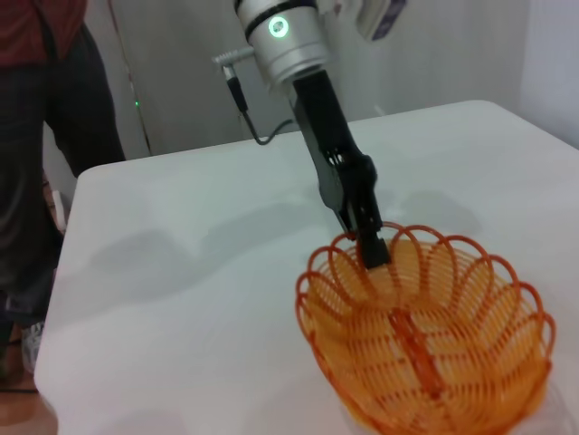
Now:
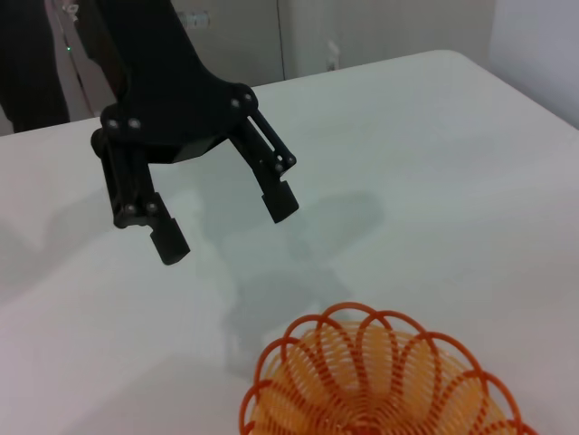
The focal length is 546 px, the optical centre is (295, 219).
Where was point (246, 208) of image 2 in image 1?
[302, 217]
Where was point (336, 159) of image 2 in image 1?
[380, 182]
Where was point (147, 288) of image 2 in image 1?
[222, 272]
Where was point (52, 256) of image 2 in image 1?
[144, 248]
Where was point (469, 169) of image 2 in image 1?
[497, 190]
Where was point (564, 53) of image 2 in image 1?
out of view
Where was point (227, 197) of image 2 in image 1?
[286, 208]
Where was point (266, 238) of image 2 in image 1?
[319, 239]
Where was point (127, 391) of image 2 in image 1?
[207, 340]
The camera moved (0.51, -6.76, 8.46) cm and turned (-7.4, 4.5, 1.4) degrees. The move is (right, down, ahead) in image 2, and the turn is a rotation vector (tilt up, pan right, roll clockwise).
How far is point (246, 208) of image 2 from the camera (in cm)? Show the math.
Match in image 1: (302, 217)
Lens distortion: small
With the camera's turn undone = (302, 217) rotated by (7.4, -4.5, -1.4) degrees = (258, 146)
Shift in y = 146 - 208 = -62 px
Pixels from centre = 146 - 219 = -73 px
Depth = (focal length × move down - pixels from centre × move ahead) / shift = (546 × (-6.76) - (-73) × 8.46) / (-62) = (-3690.96 - (-617.58)) / (-62) = -3073.38 / (-62) = 49.6 cm
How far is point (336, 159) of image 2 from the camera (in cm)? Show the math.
Match in image 1: (380, 182)
Lens distortion: small
With the camera's turn undone = (380, 182) rotated by (7.4, -4.5, -1.4) degrees = (336, 109)
Shift in y = 109 - 159 = -50 px
Pixels from centre = 109 - 219 = -110 px
Depth = (focal length × move down - pixels from centre × move ahead) / shift = (546 × (-6.76) - (-110) × 8.46) / (-50) = (-3690.96 - (-930.6)) / (-50) = -2760.36 / (-50) = 55.2 cm
